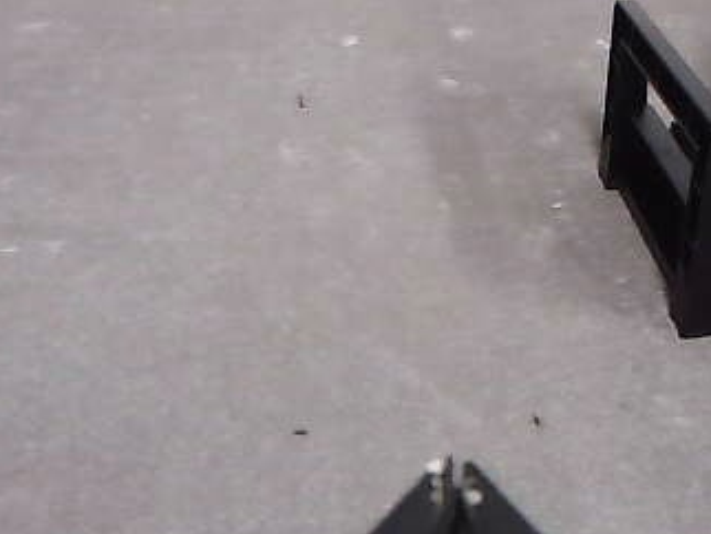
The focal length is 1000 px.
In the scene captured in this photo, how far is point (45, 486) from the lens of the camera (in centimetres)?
29.5

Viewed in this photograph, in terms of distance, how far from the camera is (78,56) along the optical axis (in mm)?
565

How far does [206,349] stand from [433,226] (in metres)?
0.107

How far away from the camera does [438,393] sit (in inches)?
12.37

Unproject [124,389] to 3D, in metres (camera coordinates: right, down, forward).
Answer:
(-0.073, 0.039, 0.328)

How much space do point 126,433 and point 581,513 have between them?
138 millimetres

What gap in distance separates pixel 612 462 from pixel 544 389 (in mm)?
37

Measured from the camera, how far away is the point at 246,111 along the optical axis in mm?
495

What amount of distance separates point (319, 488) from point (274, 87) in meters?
0.279

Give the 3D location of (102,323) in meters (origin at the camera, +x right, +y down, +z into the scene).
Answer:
(-0.087, 0.020, 0.358)

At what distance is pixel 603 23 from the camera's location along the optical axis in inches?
22.13

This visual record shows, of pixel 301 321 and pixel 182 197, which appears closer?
pixel 301 321

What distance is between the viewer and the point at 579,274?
362 mm

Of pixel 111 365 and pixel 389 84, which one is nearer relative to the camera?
pixel 111 365

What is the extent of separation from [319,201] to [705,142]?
17.3 centimetres

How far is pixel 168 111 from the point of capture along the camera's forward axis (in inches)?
19.70

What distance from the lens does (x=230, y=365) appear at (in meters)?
0.334

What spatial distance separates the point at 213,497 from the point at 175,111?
260mm

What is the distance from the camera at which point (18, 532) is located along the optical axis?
281mm

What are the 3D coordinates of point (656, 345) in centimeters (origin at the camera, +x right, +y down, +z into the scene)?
(10.0, 2.6, 32.6)

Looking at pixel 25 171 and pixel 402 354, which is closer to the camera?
pixel 402 354

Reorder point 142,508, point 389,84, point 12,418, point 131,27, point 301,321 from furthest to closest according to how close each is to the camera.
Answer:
point 131,27, point 389,84, point 301,321, point 12,418, point 142,508

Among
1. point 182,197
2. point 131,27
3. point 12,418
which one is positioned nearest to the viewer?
point 12,418
